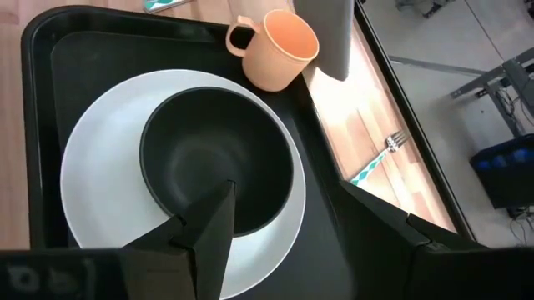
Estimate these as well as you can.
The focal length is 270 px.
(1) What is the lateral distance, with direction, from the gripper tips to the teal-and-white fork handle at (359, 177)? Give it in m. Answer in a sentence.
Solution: For the fingers to line up with the teal-and-white fork handle at (359, 177), the hand should shift 0.139m right.
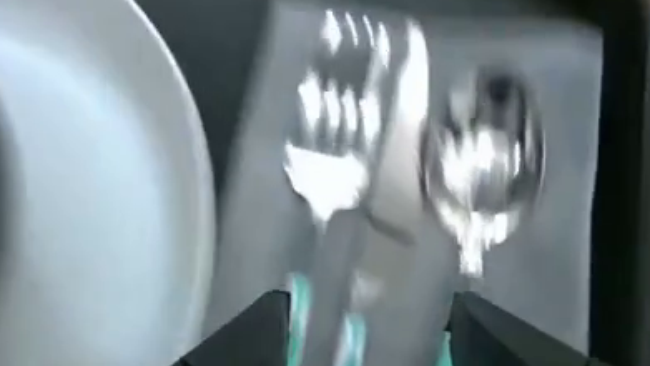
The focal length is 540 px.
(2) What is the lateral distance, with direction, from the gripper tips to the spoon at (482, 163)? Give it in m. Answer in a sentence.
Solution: For the fingers to line up with the spoon at (482, 163), the hand should shift 0.040m right.
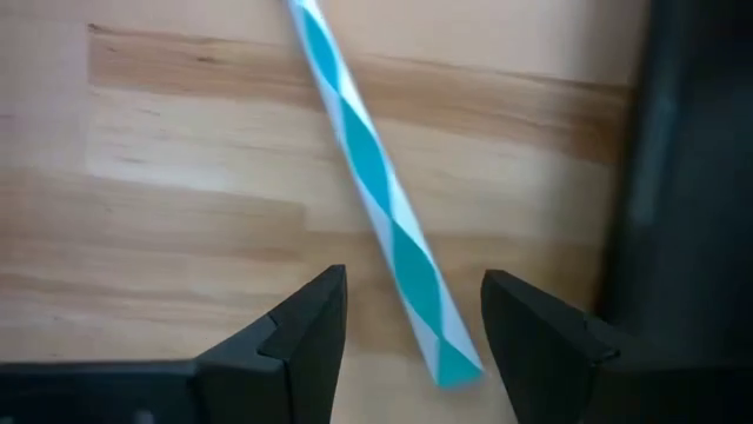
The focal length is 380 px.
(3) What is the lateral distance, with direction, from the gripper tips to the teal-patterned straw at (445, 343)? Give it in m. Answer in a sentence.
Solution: For the fingers to line up with the teal-patterned straw at (445, 343), the hand should shift 0.009m right.
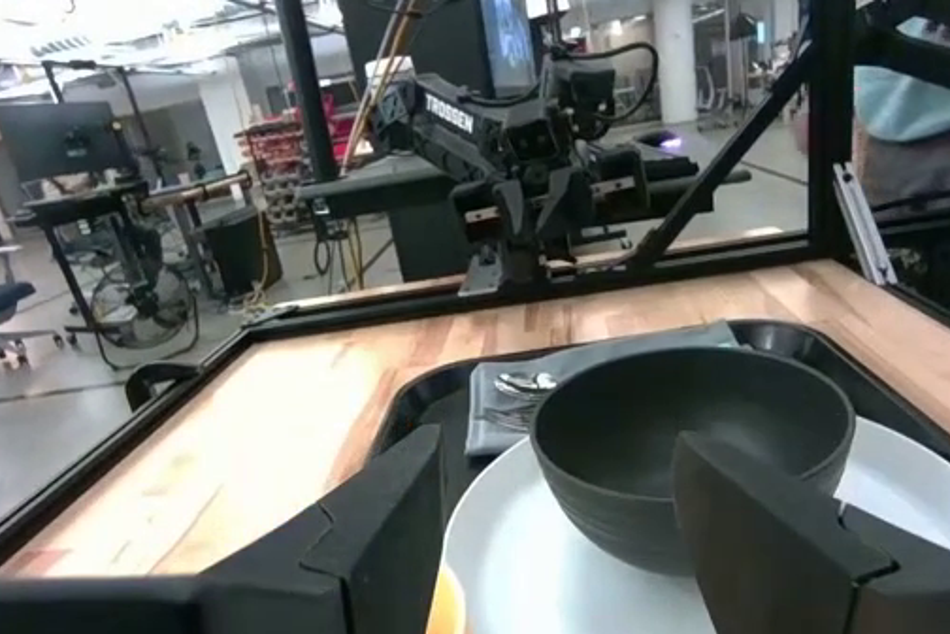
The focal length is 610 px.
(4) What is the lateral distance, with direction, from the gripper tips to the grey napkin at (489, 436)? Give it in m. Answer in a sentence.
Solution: For the fingers to line up with the grey napkin at (489, 436), the hand should shift 0.022m left.
